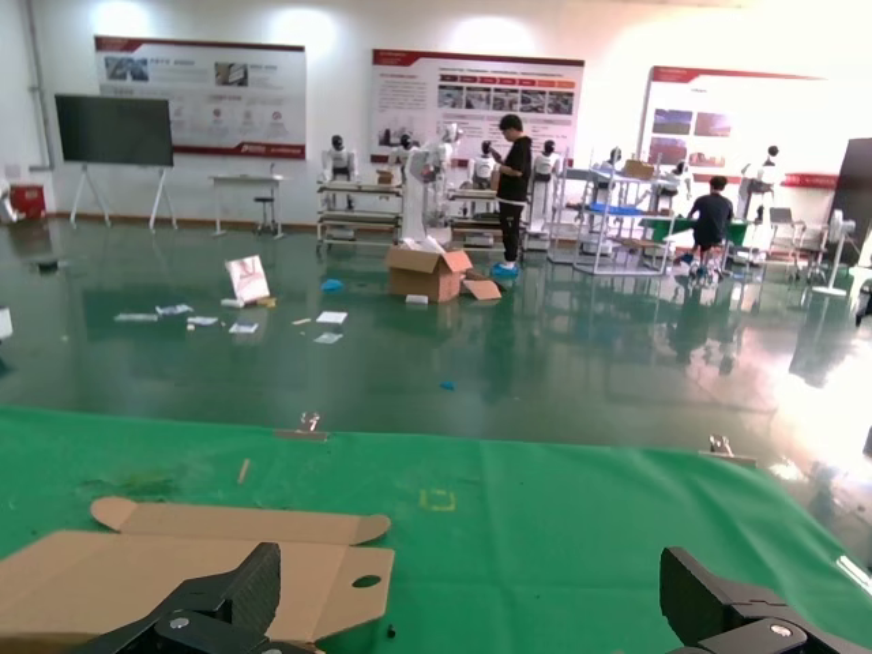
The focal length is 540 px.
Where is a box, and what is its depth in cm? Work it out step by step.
Pixel: (416, 273)
Edge pixels: (389, 272), (462, 277)
Size in the image = sqrt((462 - 389)^2 + (277 - 272)^2) = 73 px
True size ≈ 58.5 cm
Distance = focal length * true size / size in the image = 540 * 58.5 / 73 = 432.7 cm
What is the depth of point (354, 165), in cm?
587.9
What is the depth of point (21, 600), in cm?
39.1
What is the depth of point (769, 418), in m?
2.790
